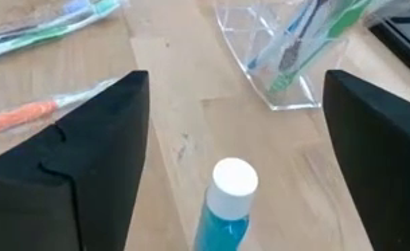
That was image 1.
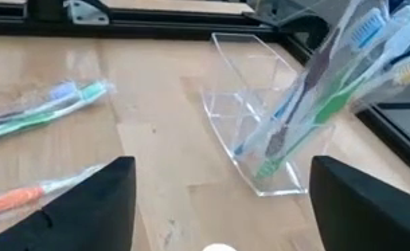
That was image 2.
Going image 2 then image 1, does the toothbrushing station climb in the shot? yes
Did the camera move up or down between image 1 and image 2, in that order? up
